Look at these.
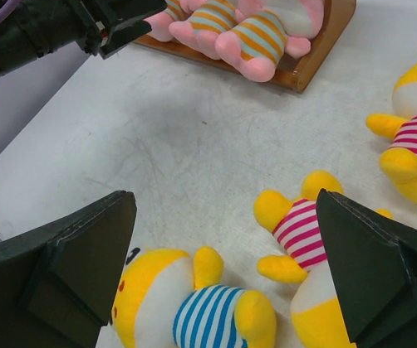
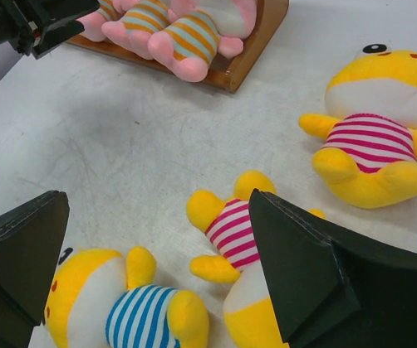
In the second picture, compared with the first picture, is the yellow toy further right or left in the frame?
Left.
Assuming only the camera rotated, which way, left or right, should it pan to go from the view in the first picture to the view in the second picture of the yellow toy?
Right.
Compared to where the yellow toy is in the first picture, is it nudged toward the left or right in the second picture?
Left.
